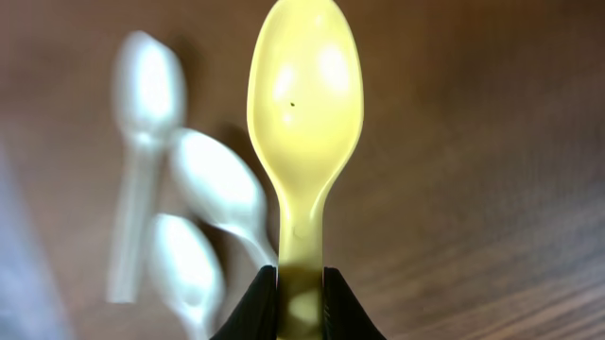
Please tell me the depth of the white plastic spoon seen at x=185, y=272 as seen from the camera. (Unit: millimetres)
Around 176 millimetres.
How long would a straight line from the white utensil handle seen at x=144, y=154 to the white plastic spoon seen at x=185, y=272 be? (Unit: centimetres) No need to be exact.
I'd say 7 centimetres.
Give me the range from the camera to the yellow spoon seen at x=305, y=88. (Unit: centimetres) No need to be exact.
10 centimetres.
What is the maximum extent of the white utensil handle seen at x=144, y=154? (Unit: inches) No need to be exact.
About 4 inches.
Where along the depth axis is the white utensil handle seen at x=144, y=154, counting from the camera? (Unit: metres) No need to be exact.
Its depth is about 0.18 metres.
